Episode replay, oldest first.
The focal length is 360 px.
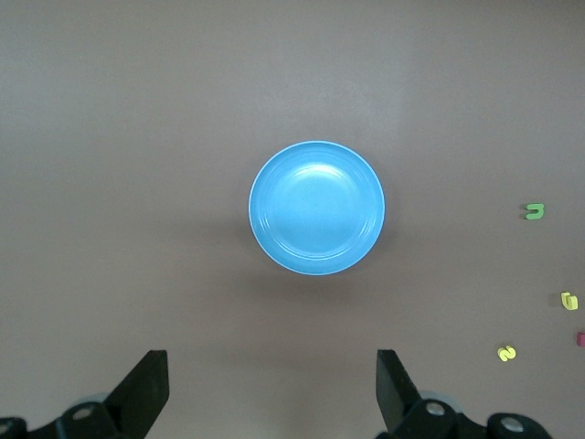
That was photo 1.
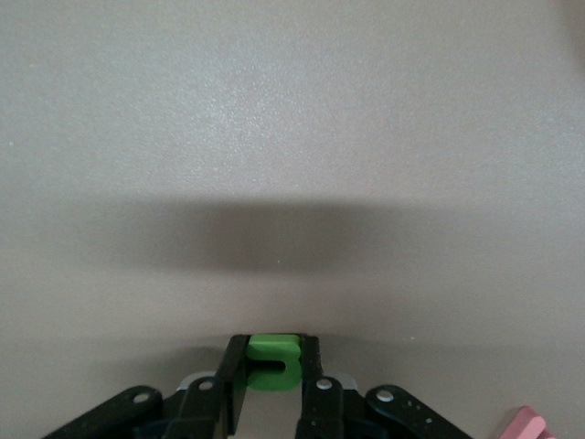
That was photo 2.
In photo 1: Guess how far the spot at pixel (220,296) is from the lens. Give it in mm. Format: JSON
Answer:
{"answer_mm": 570}
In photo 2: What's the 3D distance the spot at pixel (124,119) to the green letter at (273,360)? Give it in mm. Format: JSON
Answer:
{"answer_mm": 118}
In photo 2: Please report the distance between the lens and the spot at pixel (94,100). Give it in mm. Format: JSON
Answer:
{"answer_mm": 139}
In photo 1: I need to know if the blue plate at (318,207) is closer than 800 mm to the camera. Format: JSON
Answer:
{"answer": true}
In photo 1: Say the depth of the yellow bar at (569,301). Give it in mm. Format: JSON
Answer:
{"answer_mm": 537}
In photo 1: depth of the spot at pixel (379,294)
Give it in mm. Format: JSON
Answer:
{"answer_mm": 558}
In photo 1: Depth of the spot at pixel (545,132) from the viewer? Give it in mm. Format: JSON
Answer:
{"answer_mm": 503}
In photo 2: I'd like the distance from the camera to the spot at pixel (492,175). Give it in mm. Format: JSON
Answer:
{"answer_mm": 155}
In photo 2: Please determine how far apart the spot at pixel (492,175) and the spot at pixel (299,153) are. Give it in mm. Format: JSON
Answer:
{"answer_mm": 86}
